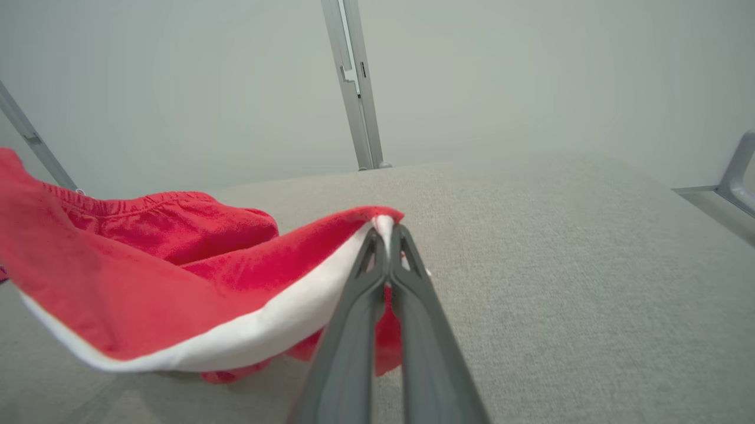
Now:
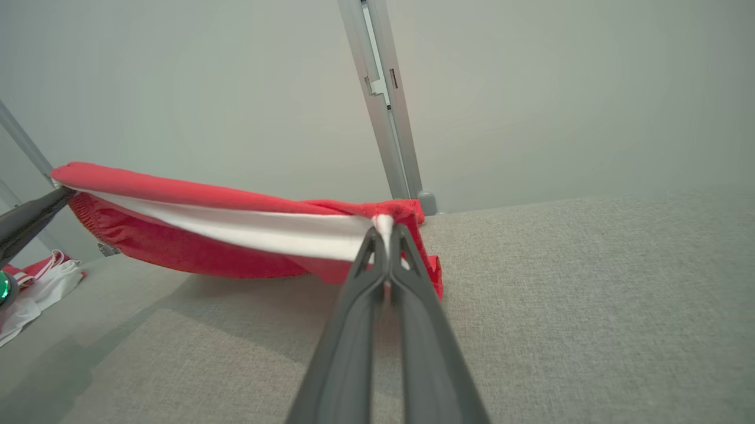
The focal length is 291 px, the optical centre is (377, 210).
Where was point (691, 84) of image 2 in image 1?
[572, 87]
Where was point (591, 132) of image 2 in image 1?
[506, 120]
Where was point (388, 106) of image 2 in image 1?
[358, 95]
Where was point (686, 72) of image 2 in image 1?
[569, 78]
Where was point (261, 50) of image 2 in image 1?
[255, 40]
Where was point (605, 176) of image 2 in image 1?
[517, 154]
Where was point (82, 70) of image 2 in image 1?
[84, 43]
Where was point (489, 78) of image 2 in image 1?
[434, 75]
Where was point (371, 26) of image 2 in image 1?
[346, 29]
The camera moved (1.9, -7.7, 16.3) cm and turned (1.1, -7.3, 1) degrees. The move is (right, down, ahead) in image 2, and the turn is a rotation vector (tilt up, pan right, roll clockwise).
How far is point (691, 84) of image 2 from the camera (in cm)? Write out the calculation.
Same point in image 1: (572, 87)
Lens distortion: too large to triangulate
Depth by eye ≈ 46.0 cm
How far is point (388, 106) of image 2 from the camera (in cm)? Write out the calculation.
Same point in image 1: (358, 95)
Lens distortion: small
With the camera's turn undone = (358, 95) rotated by (-1.1, 7.3, -1) degrees = (393, 102)
Disparity in x = 393 − 388 = 5 px, too small to triangulate
Depth by eye ≈ 58.0 cm
